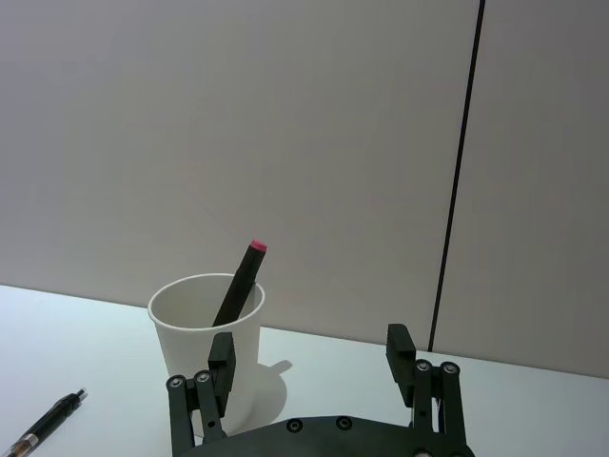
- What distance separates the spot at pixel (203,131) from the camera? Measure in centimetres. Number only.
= 38.2
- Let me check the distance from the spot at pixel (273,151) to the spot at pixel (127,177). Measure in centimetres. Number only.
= 18.1
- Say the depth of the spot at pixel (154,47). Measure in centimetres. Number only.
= 36.2
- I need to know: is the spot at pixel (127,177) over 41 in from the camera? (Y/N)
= N
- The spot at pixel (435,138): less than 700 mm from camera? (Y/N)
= Y
